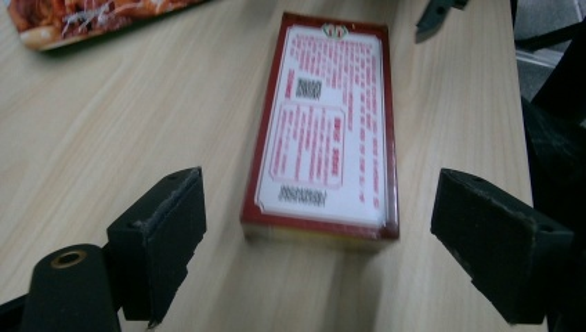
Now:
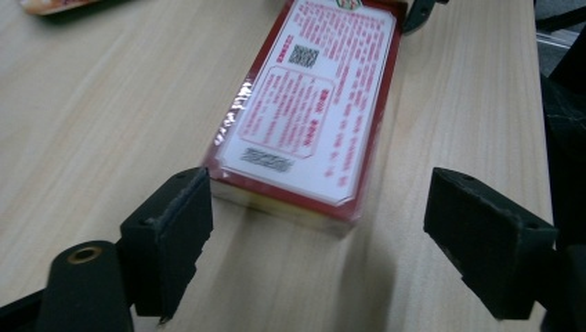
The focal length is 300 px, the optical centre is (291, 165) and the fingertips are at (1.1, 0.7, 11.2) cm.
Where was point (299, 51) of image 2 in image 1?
[303, 85]
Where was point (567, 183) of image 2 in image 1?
[552, 206]
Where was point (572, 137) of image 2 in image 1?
[556, 162]
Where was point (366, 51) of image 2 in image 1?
[364, 76]
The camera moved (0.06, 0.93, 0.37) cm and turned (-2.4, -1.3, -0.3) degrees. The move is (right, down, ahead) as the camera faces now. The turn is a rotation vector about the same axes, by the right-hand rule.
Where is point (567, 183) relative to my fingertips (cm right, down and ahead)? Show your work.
Match in image 1: (552, 206)
Lens distortion: small, but the shift is too small to rely on once the turn is undone
Estimated depth ≈ 20.4 cm
Right of the camera ≈ 19.0 cm
Down from the camera ≈ 1.2 cm
From the fingertips = (right, down, depth) − fingertips = (19.0, 1.2, 20.4) − (1.1, 0.7, 11.2) = (17.9, 0.5, 9.2) cm
Would closing now pinch that exact spot? no
